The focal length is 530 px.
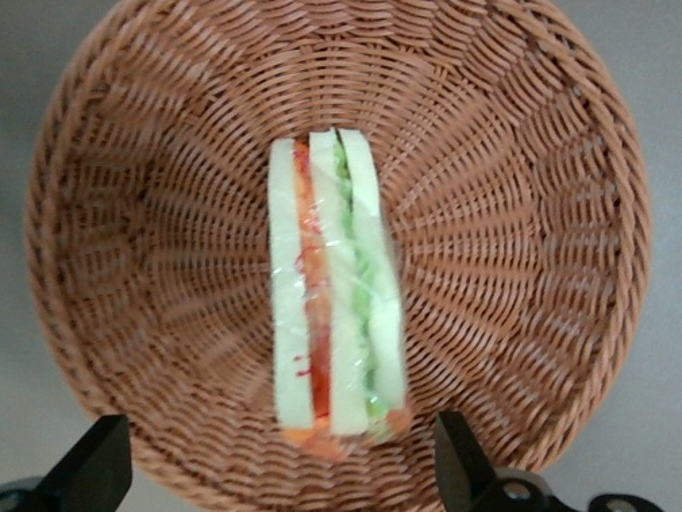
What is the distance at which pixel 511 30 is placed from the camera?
22.7 cm

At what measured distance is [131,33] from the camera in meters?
0.230

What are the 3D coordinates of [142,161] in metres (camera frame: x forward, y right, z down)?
(0.277, -0.105, -0.050)

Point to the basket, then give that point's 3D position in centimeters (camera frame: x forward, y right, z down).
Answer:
(158, 185), at (28.6, -9.9, -3.8)

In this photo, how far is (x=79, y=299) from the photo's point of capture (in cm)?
26.3

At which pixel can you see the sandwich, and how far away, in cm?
(331, 300), 19.9 cm

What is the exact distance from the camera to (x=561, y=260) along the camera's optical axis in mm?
269

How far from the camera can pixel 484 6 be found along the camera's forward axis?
0.226 meters

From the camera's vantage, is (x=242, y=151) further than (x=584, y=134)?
Yes

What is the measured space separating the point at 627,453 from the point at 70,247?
0.331 meters

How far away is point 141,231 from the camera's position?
11.39 inches

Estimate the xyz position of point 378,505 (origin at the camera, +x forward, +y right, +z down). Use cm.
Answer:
(27.2, 2.0, 12.9)

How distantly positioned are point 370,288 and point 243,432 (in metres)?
0.142

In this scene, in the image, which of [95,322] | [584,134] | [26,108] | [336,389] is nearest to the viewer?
[336,389]

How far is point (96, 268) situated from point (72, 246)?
1.7 centimetres

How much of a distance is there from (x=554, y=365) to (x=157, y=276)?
21.7 centimetres

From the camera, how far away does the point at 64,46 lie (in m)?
0.287

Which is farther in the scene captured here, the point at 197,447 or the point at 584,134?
the point at 197,447

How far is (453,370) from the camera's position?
0.960 ft
